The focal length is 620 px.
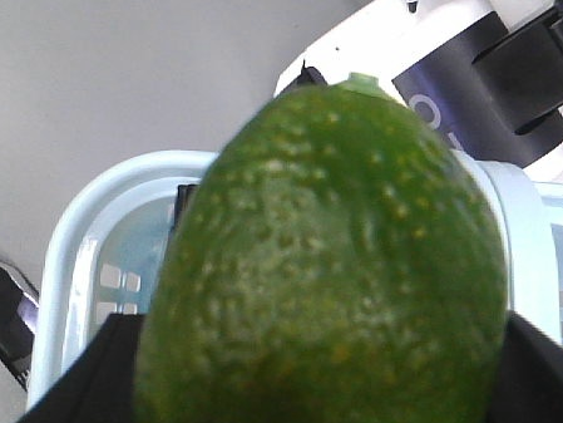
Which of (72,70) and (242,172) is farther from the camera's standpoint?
(72,70)

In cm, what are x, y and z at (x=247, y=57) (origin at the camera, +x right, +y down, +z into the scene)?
(-6.7, -30.5, 121.6)

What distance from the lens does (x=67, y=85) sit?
3.671 ft

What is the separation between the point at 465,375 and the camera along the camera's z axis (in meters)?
0.086

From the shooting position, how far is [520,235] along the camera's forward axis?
19.7 cm

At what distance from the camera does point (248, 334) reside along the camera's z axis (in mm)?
80

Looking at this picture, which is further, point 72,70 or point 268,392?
point 72,70

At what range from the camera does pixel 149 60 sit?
1.166m

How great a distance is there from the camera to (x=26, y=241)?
107.5cm

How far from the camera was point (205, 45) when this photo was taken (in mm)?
1195

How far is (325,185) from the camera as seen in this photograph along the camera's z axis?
0.278 ft

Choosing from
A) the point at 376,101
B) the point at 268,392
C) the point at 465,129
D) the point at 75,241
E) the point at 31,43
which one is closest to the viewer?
the point at 268,392

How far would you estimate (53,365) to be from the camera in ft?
0.905

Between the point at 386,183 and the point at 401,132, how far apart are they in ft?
0.039

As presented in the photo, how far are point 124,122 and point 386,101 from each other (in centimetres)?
109.1

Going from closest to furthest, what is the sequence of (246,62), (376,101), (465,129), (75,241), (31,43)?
(376,101) < (75,241) < (465,129) < (31,43) < (246,62)

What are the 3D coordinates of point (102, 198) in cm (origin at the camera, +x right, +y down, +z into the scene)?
(-7.9, -0.6, 27.8)

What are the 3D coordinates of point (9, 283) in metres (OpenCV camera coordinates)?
(-0.418, 0.109, 0.984)

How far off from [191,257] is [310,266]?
18mm

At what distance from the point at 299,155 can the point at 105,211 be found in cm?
20.5

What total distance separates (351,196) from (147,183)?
0.211 meters

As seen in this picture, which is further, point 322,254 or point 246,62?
point 246,62

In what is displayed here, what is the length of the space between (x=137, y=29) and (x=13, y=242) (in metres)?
0.443
